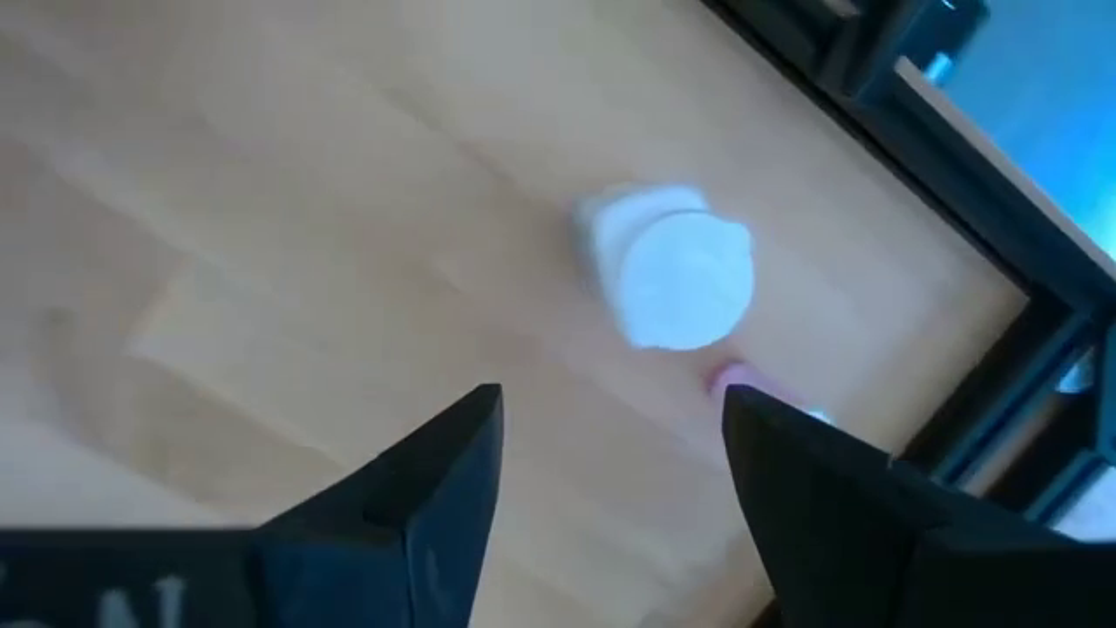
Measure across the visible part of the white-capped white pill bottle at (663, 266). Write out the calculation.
Real size ≈ 4.5 cm
Endpoints: (600, 288), (752, 237)
Apparent size = √((752 - 600)² + (288 - 237)²) = 160 px
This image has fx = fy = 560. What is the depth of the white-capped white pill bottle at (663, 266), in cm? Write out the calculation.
Distance = focal length × real size / apparent size = 560 × 4.5 / 160 = 15.8 cm
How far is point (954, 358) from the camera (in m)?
0.263
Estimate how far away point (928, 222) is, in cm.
24.7
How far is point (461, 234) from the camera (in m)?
0.226
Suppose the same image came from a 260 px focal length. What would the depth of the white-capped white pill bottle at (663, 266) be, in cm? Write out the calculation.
Distance = focal length × real size / apparent size = 260 × 4.5 / 160 = 7.3 cm
